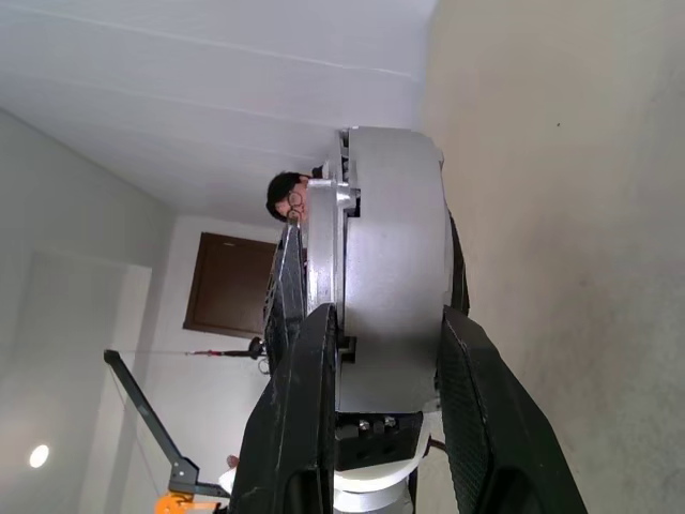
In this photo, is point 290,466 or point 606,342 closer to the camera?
point 290,466

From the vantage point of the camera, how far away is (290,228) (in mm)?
132

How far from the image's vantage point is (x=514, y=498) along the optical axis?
62mm

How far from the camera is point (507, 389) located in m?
0.07

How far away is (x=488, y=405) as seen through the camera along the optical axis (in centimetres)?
7.0

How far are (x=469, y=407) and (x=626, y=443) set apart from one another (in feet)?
0.50

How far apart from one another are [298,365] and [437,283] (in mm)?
37

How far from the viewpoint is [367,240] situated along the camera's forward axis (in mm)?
94

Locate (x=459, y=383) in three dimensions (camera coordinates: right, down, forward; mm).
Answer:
(23, 24, 79)

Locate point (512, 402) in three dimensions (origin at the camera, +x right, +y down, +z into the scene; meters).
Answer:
(0.029, 0.024, 0.070)

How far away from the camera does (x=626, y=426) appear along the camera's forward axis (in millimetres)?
178

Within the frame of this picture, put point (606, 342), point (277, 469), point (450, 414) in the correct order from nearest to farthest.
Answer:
point (277, 469)
point (450, 414)
point (606, 342)

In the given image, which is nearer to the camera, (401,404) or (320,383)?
(320,383)

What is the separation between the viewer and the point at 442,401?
0.09 m

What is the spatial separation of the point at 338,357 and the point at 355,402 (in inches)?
0.57

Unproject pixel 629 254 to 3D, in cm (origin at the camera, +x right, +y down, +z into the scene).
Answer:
(13.5, -0.1, 19.3)

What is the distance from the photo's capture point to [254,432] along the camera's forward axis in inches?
2.58

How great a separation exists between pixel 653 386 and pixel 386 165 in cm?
15.1

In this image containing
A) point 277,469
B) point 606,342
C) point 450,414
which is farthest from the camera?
point 606,342

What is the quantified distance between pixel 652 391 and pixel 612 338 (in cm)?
3.1

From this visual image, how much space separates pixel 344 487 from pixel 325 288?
157 mm

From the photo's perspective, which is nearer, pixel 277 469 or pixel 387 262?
pixel 277 469

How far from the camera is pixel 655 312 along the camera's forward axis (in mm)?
174
